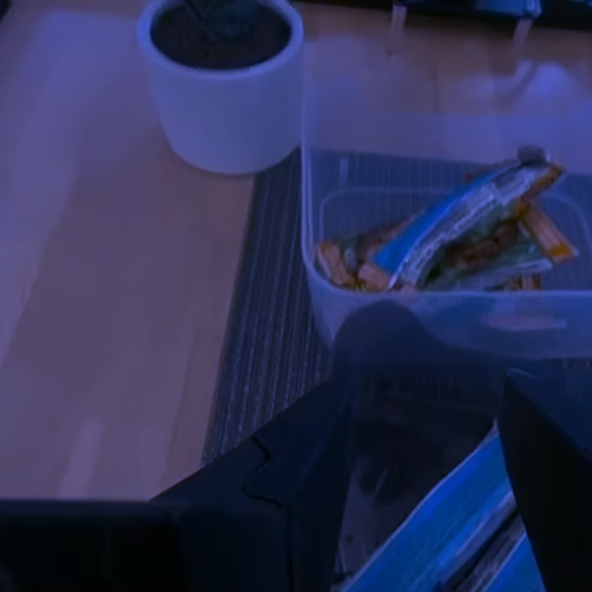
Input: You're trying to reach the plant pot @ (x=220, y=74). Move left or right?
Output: Left, that's it.
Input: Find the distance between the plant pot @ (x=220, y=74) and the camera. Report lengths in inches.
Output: Maybe 11 inches.
